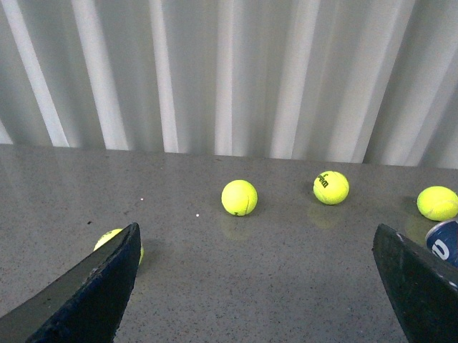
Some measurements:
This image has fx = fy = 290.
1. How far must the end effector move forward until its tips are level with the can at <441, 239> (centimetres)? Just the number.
22.4
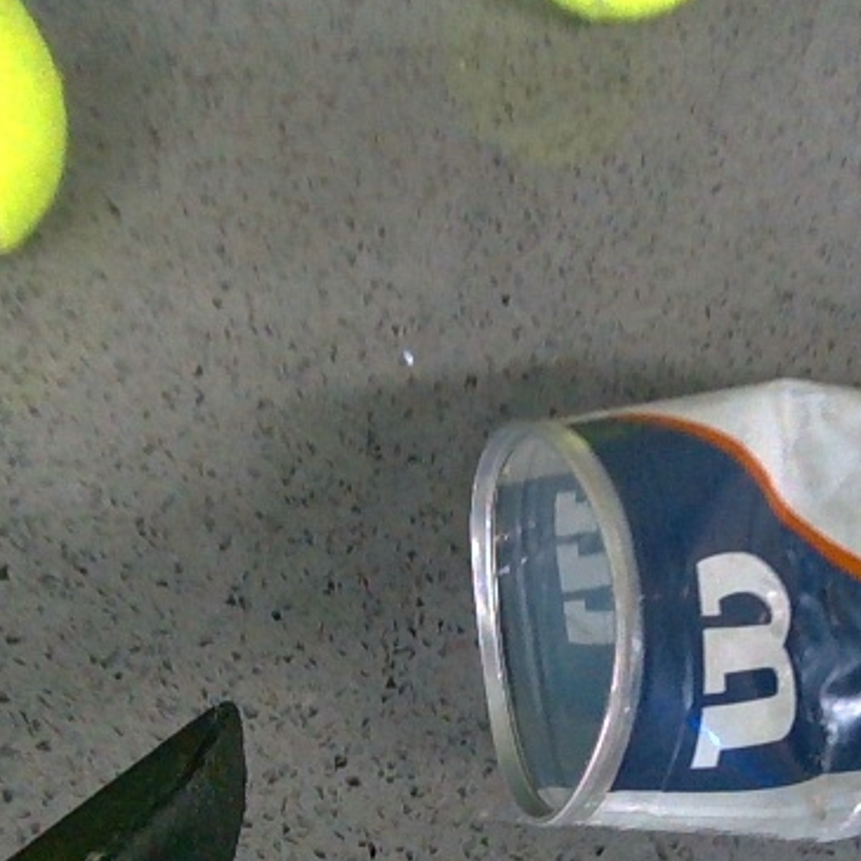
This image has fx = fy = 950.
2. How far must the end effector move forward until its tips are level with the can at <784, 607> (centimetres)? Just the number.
6.5
